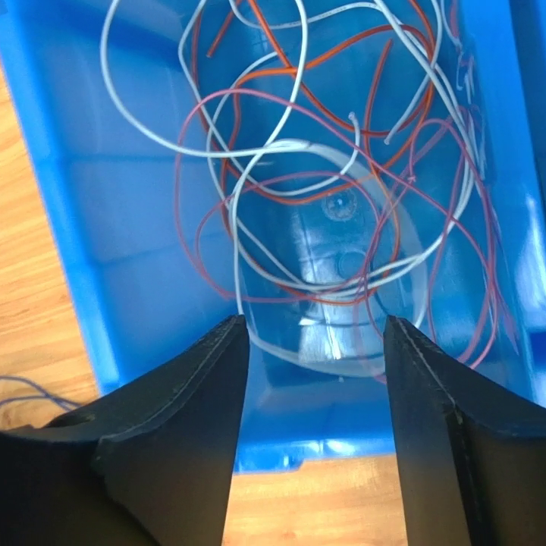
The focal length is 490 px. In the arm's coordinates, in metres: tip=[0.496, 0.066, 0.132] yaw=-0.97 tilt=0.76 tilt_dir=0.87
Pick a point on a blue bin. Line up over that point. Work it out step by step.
Blue bin: pixel (65, 171)
Spot straight below the gripper: (367, 274)
Offset right in the picture ≈ -0.083 m
Offset up in the picture ≈ 0.048 m
Picture right, in the arm's axes = (cos(yaw), sin(yaw)) = (cos(-0.97), sin(-0.97)) = (0.565, -0.825)
Picture up, in the arm's axes = (-sin(yaw), cos(yaw)) = (0.825, 0.565)
Move = offset right × picture right + offset up × picture up = -0.083 × (0.565, -0.825) + 0.048 × (0.825, 0.565) = (-0.007, 0.096) m
New position = tip + move = (0.496, 0.066) + (-0.007, 0.096) = (0.489, 0.162) m
Distance to move = √((-0.007)² + 0.096²) = 0.096 m
Lined up to begin with (within 0.02 m)? 0.096 ≥ 0.02, so no
